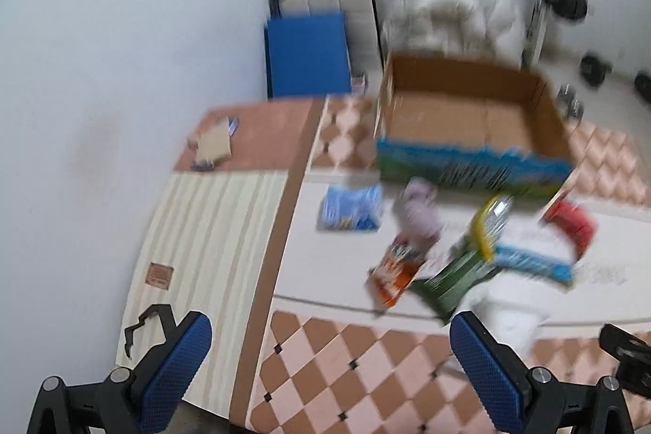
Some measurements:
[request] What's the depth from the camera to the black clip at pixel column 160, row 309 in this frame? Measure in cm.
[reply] ~49.9 centimetres
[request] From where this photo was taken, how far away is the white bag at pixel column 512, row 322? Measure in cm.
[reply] ~37.5 centimetres
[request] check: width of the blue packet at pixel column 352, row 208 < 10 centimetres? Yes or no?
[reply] yes
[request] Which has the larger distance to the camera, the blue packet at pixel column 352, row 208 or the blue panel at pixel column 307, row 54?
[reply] the blue panel
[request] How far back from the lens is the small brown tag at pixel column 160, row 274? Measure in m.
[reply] ~0.545 metres
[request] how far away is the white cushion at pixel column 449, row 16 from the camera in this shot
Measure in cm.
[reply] ~80.6 centimetres
